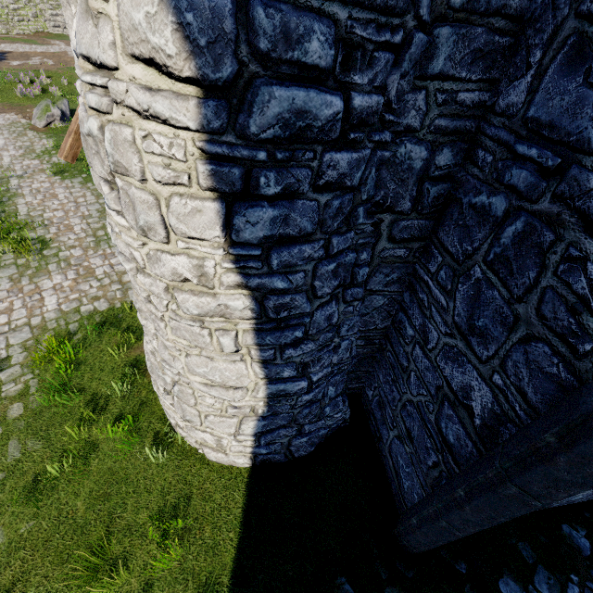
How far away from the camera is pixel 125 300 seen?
25.4 feet

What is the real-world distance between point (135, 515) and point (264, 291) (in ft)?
14.0

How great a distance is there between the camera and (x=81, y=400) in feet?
18.8

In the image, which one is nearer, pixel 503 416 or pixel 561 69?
pixel 561 69

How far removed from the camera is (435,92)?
8.49 feet

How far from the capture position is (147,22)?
5.83 feet

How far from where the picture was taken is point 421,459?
4.07 meters

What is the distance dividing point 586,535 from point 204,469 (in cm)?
638

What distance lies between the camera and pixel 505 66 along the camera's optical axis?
251 cm

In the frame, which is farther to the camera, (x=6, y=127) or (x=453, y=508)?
(x=6, y=127)

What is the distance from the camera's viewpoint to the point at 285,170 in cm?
242

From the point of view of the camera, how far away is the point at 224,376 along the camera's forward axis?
3824mm

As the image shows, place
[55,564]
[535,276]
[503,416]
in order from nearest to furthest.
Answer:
[535,276] → [503,416] → [55,564]

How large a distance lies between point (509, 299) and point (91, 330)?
8.02 metres

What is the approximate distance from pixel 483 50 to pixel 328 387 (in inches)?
171

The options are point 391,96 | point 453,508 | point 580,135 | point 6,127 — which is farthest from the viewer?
point 6,127

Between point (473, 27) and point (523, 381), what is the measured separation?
9.40 feet

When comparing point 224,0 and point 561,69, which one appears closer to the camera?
point 224,0

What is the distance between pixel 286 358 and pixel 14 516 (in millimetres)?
4817

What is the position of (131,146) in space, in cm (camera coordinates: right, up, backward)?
(-124, 112, -222)

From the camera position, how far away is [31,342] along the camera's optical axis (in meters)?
6.61

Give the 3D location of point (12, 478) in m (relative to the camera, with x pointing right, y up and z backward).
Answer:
(-4.55, -2.91, -4.75)

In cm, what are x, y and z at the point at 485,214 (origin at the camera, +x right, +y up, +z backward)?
(178, 77, -279)
